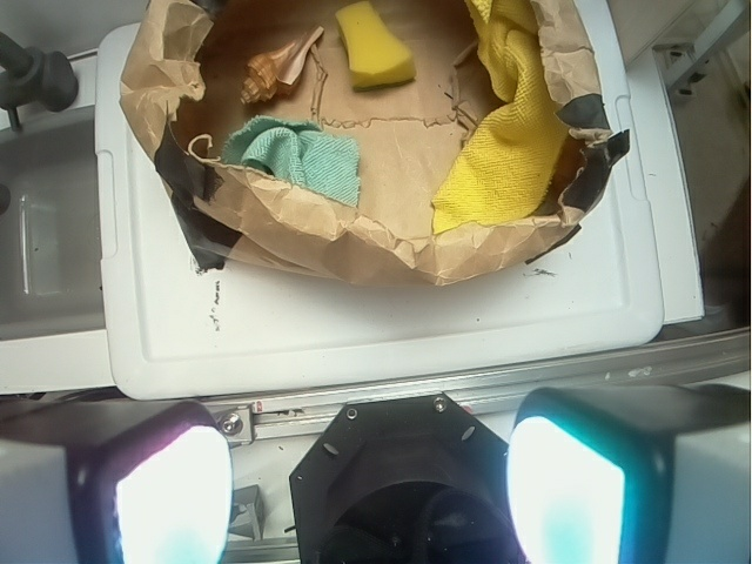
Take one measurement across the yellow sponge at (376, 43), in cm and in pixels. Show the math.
True size ≈ 3.7 cm
Edge pixels: (347, 51), (398, 39)
Size in the image = √((398 − 347)² + (51 − 39)²) = 52 px
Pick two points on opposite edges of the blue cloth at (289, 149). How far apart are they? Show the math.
True size ≈ 8.2 cm
Edge pixels: (236, 131), (357, 173)
Size in the image = √((357 − 236)² + (173 − 131)²) = 128 px
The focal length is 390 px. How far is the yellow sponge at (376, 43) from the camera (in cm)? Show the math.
Depth = focal length × true size ÷ size in the image = 390 × 3.7 ÷ 52 = 27.8 cm
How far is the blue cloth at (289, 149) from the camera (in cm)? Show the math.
Depth = focal length × true size ÷ size in the image = 390 × 8.2 ÷ 128 = 25.0 cm
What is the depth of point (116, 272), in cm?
28.2
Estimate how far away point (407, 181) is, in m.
0.281
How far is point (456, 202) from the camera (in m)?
0.267
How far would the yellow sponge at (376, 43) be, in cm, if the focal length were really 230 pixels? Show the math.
Depth = focal length × true size ÷ size in the image = 230 × 3.7 ÷ 52 = 16.4 cm
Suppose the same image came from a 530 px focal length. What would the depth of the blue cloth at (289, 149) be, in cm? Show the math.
Depth = focal length × true size ÷ size in the image = 530 × 8.2 ÷ 128 = 34.0 cm
